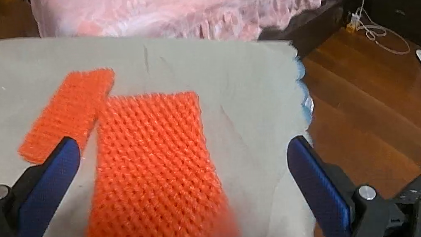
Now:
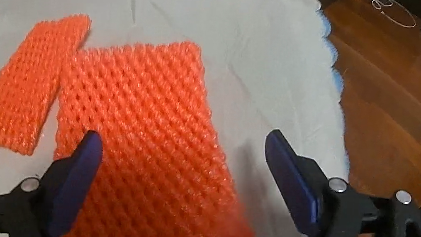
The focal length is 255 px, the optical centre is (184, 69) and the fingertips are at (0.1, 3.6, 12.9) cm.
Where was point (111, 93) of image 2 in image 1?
[136, 127]
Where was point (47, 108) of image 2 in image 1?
[86, 138]
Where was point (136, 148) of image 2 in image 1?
[155, 163]
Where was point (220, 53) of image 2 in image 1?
[214, 98]
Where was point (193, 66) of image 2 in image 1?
[193, 108]
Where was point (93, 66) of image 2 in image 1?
[122, 108]
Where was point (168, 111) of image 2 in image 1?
[176, 139]
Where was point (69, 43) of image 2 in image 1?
[99, 91]
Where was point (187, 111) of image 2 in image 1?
[189, 138]
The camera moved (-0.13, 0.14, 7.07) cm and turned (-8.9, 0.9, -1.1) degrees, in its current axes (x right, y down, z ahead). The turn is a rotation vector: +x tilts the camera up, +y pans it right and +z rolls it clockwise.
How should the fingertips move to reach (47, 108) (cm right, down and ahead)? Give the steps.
In image 1: (86, 138)
Lens distortion: too large to triangulate
Depth by eye ≈ 16.0 cm
Right of the camera ≈ -9.7 cm
Down from the camera ≈ 2.8 cm
From the fingertips = (right, down, depth) − fingertips = (-9.7, 2.8, 16.0) − (0.1, 3.6, 12.9) = (-9.8, -0.8, 3.1) cm
Between the fingers? no
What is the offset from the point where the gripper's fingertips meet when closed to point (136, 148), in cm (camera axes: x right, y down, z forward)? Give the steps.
In image 1: (155, 163)
Lens distortion: small
Without the rotation = (155, 163) rotated by (8.9, -0.9, 1.1) degrees = (151, 120)
Shift in y = 120 − 148 = -28 px
Pixels from centre = 120 − 69 = 51 px
Depth = (focal length × move down − pixels from centre × move ahead) / shift = (255 × 0.14 − 51 × 7.07) / (-28) = (35.7 − 360.57) / (-28) = -324.87 / (-28) = 11.6 cm
Right of the camera ≈ -2.3 cm
Down from the camera ≈ 3.8 cm
From the fingertips = (right, down, depth) − fingertips = (-2.3, 3.8, 11.6) − (0.1, 3.6, 12.9) = (-2.4, 0.2, -1.3) cm
Between the fingers? maybe
